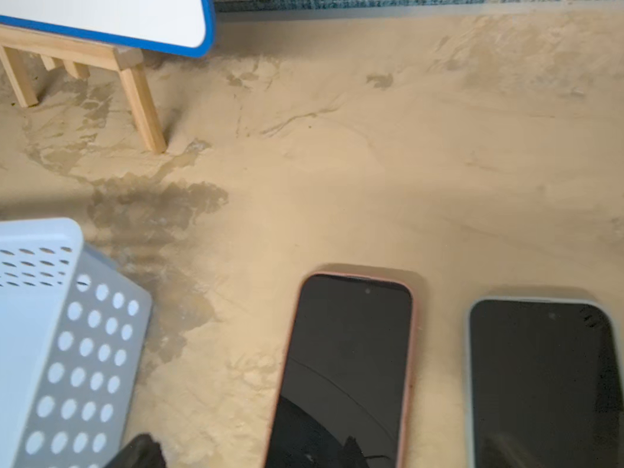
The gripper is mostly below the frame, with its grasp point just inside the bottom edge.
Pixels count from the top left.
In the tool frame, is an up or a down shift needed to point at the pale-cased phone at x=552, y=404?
It's down in the gripper's frame.
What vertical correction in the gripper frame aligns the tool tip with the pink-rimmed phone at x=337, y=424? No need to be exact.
You'd move 4 inches down.
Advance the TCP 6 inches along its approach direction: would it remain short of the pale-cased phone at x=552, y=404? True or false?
false
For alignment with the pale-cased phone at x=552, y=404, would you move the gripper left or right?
Right!
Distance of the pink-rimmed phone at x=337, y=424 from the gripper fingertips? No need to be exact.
Around 5 inches, I'd say.
